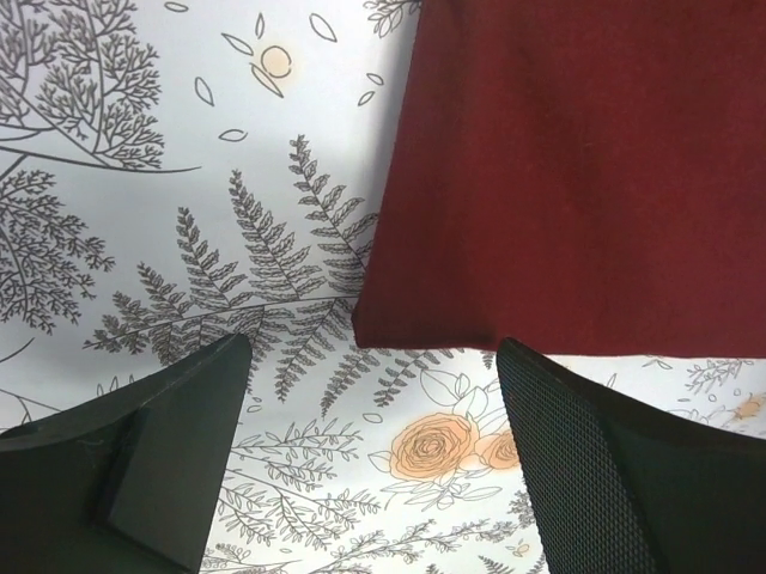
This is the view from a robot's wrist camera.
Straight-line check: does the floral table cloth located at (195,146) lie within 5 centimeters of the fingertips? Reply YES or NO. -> NO
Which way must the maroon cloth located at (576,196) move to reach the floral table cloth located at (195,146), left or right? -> left
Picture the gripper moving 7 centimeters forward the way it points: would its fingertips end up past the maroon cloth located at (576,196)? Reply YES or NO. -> YES
